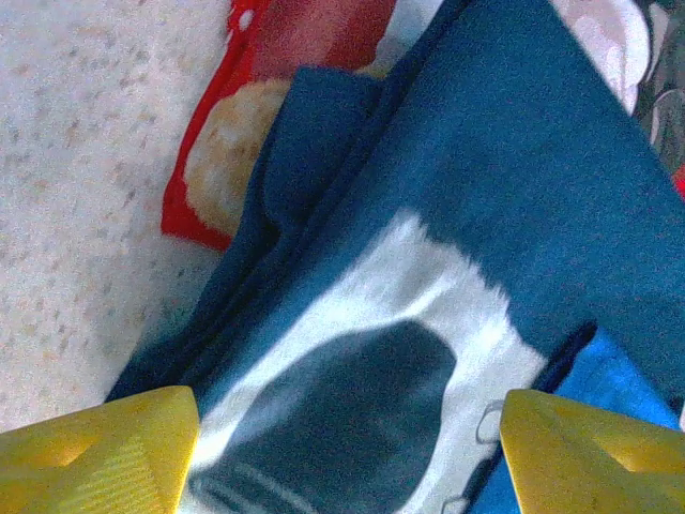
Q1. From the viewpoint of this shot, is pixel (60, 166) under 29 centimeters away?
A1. Yes

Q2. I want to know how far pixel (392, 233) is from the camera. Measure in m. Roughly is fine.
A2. 0.10 meters

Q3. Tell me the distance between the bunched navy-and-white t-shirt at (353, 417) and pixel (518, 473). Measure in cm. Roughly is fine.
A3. 4 centimeters

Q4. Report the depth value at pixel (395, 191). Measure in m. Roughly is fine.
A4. 0.10 meters

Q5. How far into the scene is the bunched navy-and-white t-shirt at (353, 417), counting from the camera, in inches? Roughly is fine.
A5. 4 inches

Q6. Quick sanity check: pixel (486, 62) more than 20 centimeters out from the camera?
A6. No

